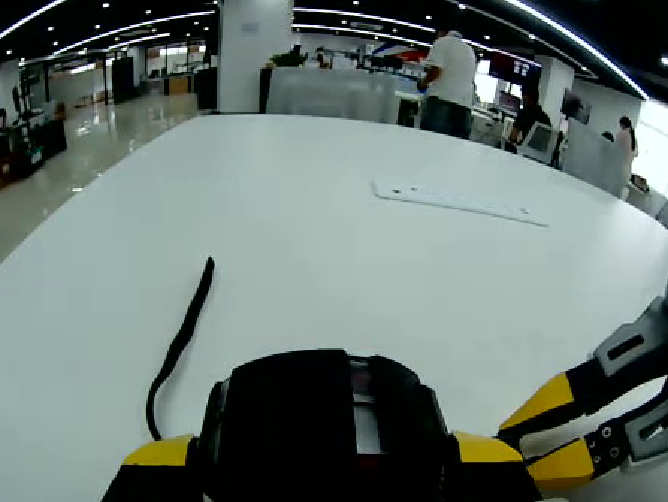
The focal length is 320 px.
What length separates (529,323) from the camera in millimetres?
234

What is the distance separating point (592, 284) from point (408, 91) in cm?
405.2

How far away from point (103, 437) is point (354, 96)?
47.83 inches

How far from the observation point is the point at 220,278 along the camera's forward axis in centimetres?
24.0

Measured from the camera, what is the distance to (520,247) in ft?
1.154

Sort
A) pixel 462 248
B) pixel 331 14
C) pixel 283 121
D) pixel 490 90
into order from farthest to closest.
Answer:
1. pixel 331 14
2. pixel 490 90
3. pixel 283 121
4. pixel 462 248

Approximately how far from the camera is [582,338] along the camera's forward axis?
222 mm

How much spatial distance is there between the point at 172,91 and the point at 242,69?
59.73 inches

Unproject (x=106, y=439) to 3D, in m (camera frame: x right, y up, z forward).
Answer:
(-0.126, -0.098, 0.116)

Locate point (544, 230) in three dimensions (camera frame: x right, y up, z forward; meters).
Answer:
(0.327, 0.040, 0.416)

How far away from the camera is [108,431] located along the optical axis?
121 mm

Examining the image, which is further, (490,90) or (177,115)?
(490,90)

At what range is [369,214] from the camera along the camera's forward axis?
14.16 inches

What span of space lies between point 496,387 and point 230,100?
5598 mm

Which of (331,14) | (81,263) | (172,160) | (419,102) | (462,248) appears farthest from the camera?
(331,14)

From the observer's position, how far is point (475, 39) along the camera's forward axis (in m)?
4.961

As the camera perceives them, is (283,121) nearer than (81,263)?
No

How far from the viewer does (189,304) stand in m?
0.212

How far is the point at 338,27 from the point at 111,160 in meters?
5.111

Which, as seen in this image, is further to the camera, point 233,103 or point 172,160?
point 233,103

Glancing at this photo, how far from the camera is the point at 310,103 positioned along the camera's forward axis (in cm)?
111.4

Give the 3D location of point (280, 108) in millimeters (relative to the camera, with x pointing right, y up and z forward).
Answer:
(-208, 558, 1134)

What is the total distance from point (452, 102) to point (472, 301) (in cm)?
335.7
